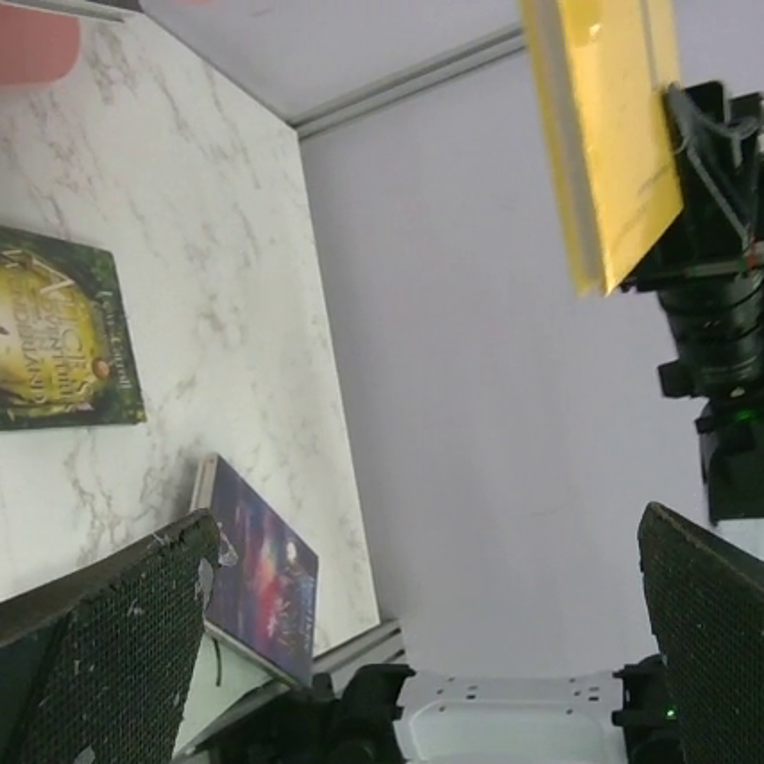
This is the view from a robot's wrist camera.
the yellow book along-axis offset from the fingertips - 172 millimetres
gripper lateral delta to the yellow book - right: 61 millimetres
